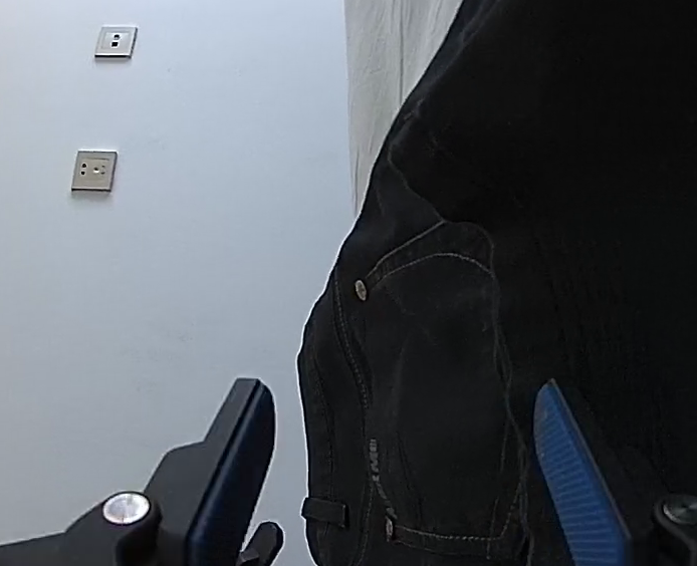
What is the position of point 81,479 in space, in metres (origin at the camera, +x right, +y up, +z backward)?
(-0.577, -0.430, -1.208)

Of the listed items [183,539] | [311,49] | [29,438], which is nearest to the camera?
[183,539]

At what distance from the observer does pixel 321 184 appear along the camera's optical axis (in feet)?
4.761

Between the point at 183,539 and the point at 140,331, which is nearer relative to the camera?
the point at 183,539

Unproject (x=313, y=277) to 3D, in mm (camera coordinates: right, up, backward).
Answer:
(-77, 12, -1387)

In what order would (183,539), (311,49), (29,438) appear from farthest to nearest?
(311,49)
(29,438)
(183,539)

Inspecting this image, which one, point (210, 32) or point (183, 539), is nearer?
point (183, 539)

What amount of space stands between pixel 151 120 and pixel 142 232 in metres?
0.283

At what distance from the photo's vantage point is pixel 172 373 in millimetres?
1292

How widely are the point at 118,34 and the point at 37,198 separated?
48.3cm

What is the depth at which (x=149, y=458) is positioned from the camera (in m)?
1.242

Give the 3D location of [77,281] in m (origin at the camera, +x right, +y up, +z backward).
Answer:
(-0.610, -0.006, -1.305)

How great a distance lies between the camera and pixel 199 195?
139.7 centimetres

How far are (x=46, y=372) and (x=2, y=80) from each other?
2.491ft

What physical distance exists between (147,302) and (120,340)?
4.12 inches

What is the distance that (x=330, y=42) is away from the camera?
62.00 inches

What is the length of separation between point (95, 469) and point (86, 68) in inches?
38.09

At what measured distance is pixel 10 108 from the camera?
1.359m

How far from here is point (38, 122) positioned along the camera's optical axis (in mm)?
1366

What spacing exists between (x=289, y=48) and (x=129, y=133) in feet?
1.563

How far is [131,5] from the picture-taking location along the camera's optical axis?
4.878 ft

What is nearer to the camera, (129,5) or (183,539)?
(183,539)

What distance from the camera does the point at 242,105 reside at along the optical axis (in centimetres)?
146.9
